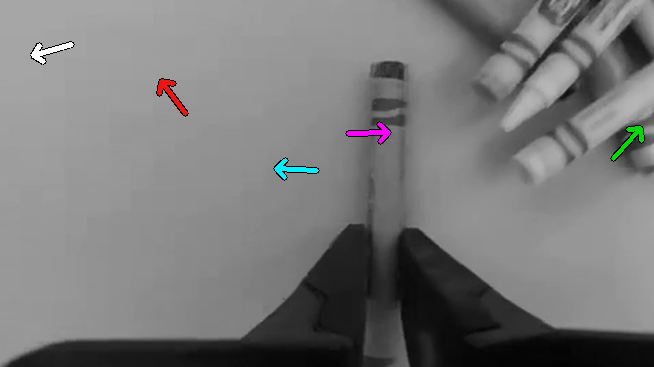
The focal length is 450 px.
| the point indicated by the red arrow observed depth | 9.4 centimeters |
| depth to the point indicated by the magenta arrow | 9.3 centimeters |
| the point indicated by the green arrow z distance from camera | 9.1 centimeters |
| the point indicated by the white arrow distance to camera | 9.4 centimeters |
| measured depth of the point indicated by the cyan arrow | 9.4 centimeters |
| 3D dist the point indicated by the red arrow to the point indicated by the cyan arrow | 3.0 centimeters |
